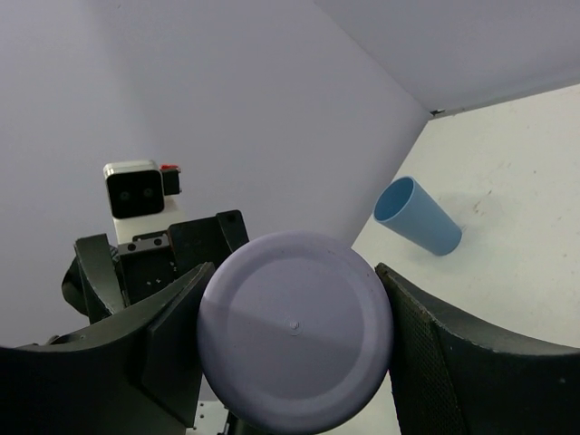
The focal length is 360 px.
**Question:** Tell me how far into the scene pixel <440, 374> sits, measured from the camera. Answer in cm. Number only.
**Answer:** 9

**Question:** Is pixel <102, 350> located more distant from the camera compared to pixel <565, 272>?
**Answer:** No

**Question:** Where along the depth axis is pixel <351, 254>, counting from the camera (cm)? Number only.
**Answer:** 12

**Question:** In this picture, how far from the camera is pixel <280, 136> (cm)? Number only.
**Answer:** 82

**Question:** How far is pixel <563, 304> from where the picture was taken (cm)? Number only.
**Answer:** 39

